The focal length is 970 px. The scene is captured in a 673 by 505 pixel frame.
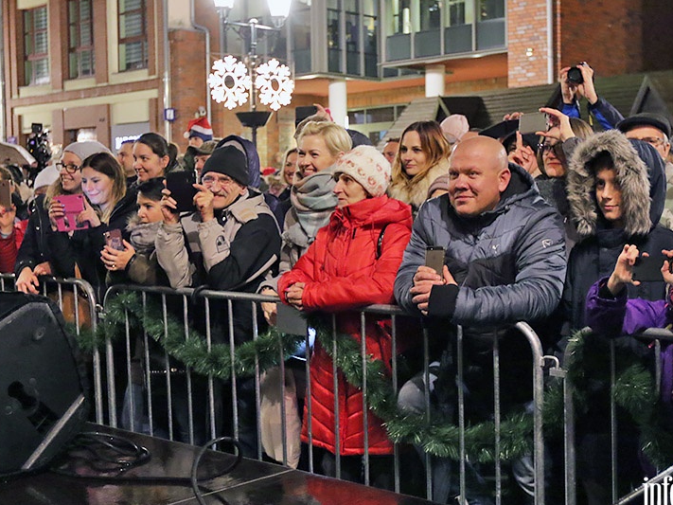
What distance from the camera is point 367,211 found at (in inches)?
183

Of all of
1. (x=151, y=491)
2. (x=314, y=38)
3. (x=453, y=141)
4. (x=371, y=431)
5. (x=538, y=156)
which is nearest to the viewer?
(x=151, y=491)

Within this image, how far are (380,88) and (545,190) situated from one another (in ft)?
83.8

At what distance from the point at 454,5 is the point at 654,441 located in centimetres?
2144

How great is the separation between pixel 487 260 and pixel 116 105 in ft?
86.3

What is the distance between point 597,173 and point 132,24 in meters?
26.3

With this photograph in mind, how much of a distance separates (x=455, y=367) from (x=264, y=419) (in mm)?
1213

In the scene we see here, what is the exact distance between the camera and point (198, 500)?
3442 millimetres

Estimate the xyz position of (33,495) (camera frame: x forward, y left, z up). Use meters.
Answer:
(3.72, 1.14, -0.92)

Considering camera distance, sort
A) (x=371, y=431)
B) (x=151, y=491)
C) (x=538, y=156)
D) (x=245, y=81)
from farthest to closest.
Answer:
(x=245, y=81), (x=538, y=156), (x=371, y=431), (x=151, y=491)

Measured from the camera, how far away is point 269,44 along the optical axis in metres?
29.1

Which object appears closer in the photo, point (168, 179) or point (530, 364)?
point (530, 364)

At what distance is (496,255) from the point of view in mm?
4238

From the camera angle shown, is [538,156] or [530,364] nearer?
[530,364]

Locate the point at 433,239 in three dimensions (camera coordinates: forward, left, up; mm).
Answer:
(4402, -443, 60)

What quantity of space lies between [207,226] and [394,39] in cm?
2093

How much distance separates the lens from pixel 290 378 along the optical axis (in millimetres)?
4986

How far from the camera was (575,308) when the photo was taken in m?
4.16

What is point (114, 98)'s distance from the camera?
29.2 meters

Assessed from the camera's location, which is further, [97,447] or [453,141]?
[453,141]

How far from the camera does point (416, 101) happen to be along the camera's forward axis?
1871cm

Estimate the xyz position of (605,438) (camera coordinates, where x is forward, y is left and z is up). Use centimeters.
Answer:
(388, -108, -74)

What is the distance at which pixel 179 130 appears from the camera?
89.5ft
